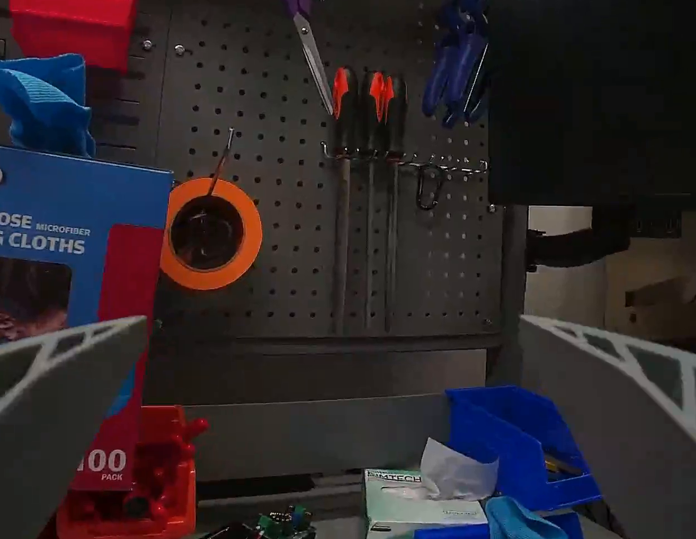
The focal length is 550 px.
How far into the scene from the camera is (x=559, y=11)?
45.9cm

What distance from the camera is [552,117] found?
472 millimetres

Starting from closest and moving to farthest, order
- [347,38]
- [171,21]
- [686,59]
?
[686,59] → [171,21] → [347,38]

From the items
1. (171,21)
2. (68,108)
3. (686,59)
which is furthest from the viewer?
(171,21)

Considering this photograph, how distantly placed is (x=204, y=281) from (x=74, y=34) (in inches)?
10.24

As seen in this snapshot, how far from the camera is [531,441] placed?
1.786ft

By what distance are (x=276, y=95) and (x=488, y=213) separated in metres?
0.324

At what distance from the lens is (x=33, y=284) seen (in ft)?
1.152

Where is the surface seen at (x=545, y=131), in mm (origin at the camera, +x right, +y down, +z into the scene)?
(181, -122, 477)

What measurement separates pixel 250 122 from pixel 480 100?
0.870 ft

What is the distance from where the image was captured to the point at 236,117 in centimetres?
59.9

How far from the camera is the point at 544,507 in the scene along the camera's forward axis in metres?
0.525

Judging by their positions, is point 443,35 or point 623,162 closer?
point 623,162

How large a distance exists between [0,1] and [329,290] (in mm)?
485

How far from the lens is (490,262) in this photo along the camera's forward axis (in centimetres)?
73.9

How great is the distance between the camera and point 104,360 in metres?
0.094

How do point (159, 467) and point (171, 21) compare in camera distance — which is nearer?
point (159, 467)

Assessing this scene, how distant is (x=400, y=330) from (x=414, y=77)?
32.5 cm

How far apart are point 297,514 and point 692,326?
0.830m

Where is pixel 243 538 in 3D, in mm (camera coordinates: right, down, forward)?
(-100, 262, 536)

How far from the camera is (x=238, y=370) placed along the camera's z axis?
644mm

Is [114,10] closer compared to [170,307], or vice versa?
[114,10]

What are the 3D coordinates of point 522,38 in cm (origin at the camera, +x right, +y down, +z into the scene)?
(16.7, -21.5, 48.2)
